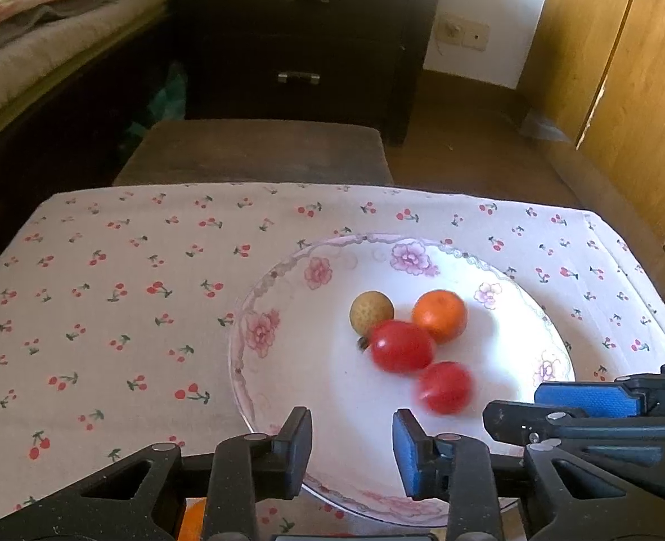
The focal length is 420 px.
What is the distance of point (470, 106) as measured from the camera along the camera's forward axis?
1300 millimetres

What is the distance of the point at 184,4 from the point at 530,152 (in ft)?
3.37

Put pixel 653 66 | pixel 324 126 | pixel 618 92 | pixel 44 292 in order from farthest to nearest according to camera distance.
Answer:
pixel 618 92 → pixel 653 66 → pixel 324 126 → pixel 44 292

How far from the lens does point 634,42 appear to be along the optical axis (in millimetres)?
686

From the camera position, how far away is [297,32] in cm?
81.5

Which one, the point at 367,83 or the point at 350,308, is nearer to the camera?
the point at 350,308

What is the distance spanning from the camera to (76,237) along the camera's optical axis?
0.30 metres

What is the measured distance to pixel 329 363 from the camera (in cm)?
22.8

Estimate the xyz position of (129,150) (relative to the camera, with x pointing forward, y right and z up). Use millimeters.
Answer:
(651, -350, 215)

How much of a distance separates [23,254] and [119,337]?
142 millimetres

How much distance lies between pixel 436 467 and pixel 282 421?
0.343 feet

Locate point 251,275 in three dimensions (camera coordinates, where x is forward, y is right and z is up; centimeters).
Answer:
(28.6, -5.6, -0.2)

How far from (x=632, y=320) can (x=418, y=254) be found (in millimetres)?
196

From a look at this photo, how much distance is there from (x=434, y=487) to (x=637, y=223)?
0.93 meters

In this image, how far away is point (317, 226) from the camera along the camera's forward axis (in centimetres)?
33.1

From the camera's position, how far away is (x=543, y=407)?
143 millimetres

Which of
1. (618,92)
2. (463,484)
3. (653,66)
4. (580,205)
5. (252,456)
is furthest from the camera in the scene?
(580,205)

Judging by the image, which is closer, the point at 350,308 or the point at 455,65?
the point at 350,308

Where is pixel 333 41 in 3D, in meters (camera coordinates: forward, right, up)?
(0.835, -0.004, 0.507)

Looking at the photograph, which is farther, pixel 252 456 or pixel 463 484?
pixel 252 456

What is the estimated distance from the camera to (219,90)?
88.8 centimetres

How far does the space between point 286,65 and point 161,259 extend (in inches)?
28.77

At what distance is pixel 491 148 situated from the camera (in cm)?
112.2
